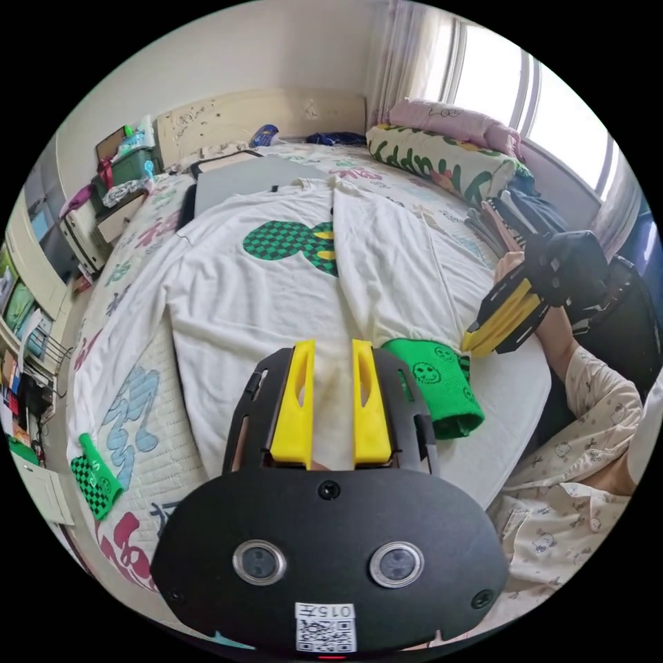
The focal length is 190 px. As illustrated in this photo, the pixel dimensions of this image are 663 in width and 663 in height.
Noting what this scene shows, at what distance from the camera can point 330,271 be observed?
377 mm

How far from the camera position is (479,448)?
0.228 metres

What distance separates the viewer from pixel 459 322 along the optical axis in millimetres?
341

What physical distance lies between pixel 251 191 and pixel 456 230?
2.742 feet

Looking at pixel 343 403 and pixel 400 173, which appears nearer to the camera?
pixel 343 403

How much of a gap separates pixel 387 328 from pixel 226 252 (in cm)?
39.7

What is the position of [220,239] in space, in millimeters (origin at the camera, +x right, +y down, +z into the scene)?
(-297, -254, 412)

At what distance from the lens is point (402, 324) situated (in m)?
0.313

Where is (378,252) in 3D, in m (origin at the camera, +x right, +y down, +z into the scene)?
(0.096, -0.195, 0.410)

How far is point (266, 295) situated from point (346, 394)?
0.727ft

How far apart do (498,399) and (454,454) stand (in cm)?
14.3

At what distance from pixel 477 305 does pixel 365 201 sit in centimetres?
48.9

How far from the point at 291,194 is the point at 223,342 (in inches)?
23.84

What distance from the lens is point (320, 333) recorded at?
302mm

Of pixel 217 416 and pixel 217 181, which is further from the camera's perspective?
pixel 217 181

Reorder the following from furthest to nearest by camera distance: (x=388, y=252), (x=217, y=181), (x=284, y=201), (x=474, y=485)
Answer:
(x=217, y=181), (x=284, y=201), (x=388, y=252), (x=474, y=485)

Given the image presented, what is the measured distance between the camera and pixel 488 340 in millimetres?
265

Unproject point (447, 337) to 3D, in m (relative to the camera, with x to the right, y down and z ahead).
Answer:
(0.202, -0.002, 0.318)

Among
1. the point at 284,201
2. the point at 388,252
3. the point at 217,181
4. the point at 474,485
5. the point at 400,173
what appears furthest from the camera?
the point at 400,173

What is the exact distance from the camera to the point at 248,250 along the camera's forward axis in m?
0.398

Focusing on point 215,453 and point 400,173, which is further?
point 400,173

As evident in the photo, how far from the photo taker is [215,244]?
0.400 metres

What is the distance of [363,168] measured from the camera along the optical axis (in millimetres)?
952
